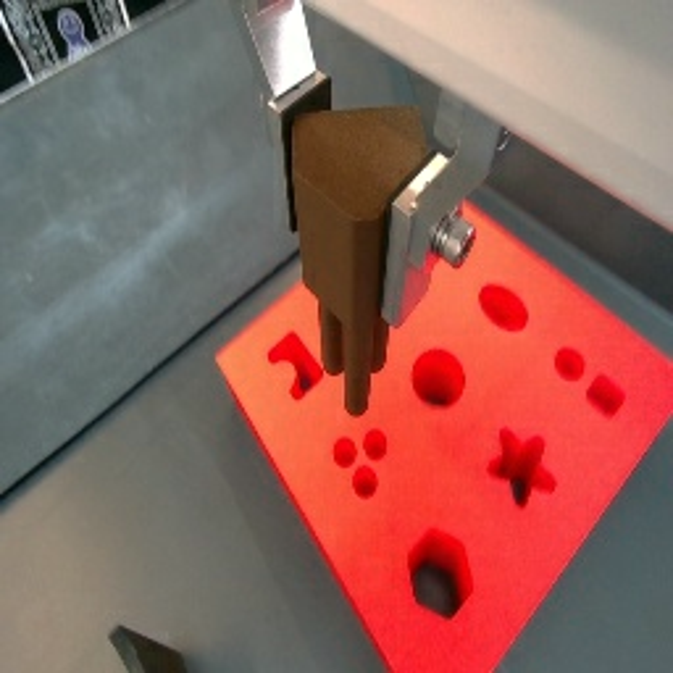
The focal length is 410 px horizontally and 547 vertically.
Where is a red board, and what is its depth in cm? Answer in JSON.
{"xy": [511, 411], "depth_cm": 26.0}
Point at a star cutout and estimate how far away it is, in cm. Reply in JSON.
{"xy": [519, 461], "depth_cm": 25.9}
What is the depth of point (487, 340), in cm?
28.7
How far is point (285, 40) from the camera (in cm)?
12.3
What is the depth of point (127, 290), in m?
0.362
